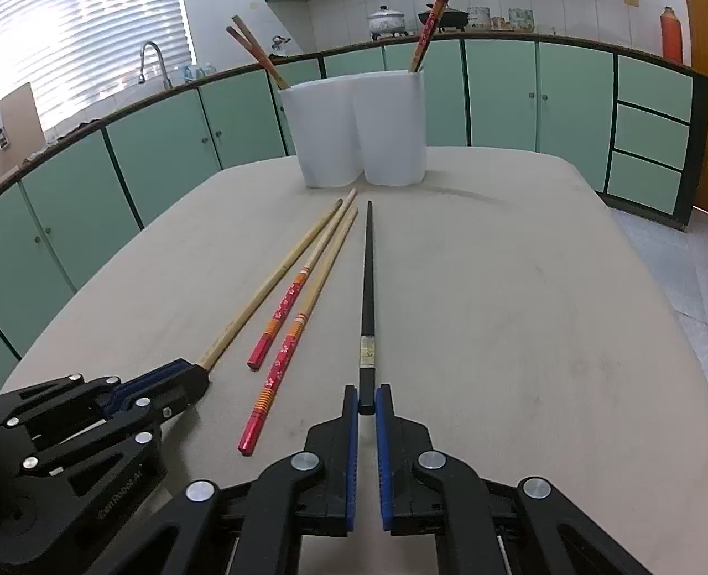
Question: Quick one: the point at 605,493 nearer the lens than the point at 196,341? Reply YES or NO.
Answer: YES.

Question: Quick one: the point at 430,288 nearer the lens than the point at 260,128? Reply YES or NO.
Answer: YES.

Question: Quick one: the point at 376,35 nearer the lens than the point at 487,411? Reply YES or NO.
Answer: NO.

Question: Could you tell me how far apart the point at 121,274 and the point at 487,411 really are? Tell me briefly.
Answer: Just about 37.5cm.

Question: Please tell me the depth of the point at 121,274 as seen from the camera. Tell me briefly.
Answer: Depth: 31.6cm.

